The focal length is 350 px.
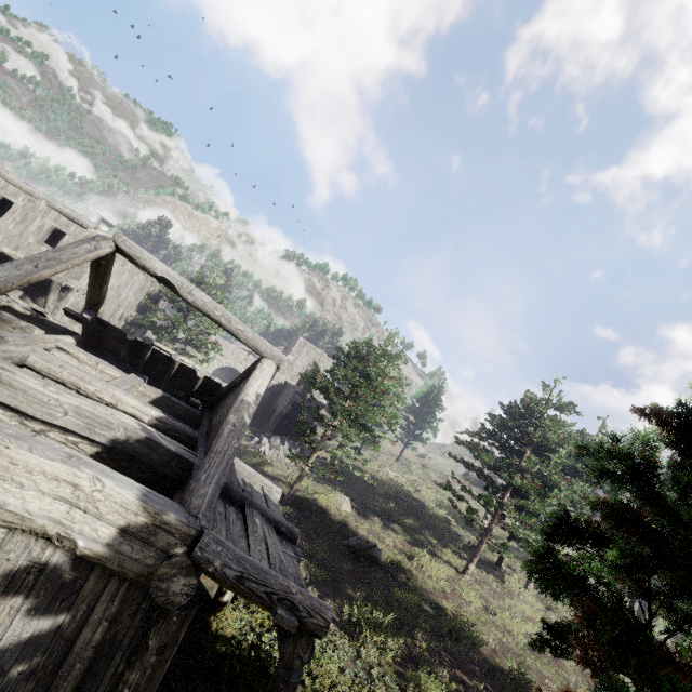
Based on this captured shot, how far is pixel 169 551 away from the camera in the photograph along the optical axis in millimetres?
4410

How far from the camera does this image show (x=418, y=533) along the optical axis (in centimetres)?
2183

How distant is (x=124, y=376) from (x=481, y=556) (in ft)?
80.3

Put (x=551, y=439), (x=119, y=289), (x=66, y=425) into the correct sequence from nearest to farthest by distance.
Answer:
(x=66, y=425) < (x=551, y=439) < (x=119, y=289)

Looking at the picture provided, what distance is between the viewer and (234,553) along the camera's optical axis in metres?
4.73

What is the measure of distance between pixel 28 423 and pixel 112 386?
244 centimetres

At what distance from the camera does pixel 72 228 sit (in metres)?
16.7

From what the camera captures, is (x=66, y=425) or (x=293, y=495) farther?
(x=293, y=495)

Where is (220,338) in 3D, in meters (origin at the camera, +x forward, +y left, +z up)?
(34.72, 12.64, 0.71)

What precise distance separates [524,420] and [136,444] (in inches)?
764

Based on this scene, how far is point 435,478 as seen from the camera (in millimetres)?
40844

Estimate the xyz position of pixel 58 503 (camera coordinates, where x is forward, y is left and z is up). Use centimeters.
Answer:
(405, 336, -184)

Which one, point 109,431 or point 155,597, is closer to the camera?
point 155,597

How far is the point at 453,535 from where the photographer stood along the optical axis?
23281mm

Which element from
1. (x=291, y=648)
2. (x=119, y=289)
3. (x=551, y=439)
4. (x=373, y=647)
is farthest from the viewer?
(x=119, y=289)

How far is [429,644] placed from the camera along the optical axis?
38.3 ft

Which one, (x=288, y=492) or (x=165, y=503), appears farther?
(x=288, y=492)

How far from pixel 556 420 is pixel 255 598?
19575mm

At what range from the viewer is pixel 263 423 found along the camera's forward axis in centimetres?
3200

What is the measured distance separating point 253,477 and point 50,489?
545 cm

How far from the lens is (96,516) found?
4184mm

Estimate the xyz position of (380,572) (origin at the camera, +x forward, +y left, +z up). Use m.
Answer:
(14.79, -1.46, -9.68)

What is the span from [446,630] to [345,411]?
8852mm
